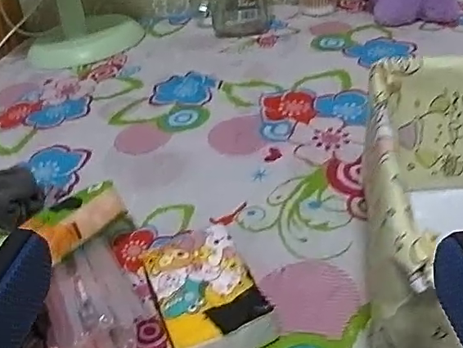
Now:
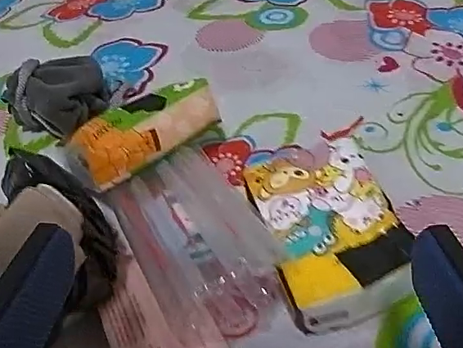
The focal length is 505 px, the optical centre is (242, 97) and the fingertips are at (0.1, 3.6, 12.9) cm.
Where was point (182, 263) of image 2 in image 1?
[94, 325]
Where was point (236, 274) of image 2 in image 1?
[133, 332]
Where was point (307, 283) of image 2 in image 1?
[183, 334]
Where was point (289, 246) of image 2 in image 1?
[170, 309]
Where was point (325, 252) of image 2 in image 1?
[196, 311]
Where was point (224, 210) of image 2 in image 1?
[123, 285]
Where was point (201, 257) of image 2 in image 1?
[107, 320]
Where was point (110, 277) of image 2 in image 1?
[42, 338]
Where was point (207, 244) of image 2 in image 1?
[112, 311]
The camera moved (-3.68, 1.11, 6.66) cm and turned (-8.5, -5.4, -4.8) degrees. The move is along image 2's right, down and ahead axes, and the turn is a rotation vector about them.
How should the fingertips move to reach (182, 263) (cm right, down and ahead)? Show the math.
Match in image 1: (94, 325)
Lens distortion: too large to triangulate
Estimated depth ~ 17.0 cm
Right of the camera ~ -2.1 cm
Down from the camera ~ 5.8 cm
Offset = (right, down, depth) - fingertips = (-2.1, 5.8, 17.0) - (0.1, 3.6, 12.9) = (-2.2, 2.2, 4.1) cm
Would closing now pinch that exact spot? no
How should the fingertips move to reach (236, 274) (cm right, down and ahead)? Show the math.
Match in image 1: (133, 332)
Lens distortion: too large to triangulate
Estimated depth ~ 15.9 cm
Right of the camera ~ -0.2 cm
Down from the camera ~ 5.8 cm
Offset = (right, down, depth) - fingertips = (-0.2, 5.8, 15.9) - (0.1, 3.6, 12.9) = (-0.3, 2.2, 3.0) cm
Would closing now pinch that exact spot? no
